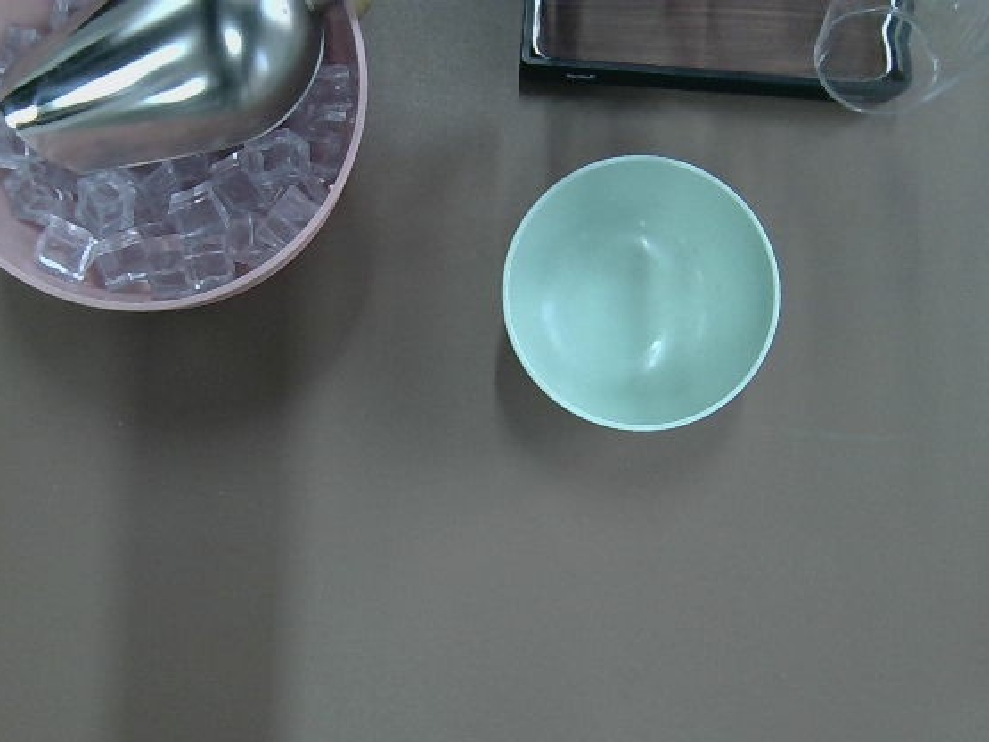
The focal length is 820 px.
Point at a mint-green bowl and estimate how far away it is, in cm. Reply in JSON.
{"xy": [642, 275], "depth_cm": 45.0}
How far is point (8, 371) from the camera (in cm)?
45.0
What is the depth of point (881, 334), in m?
0.460
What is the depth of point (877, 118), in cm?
46.5
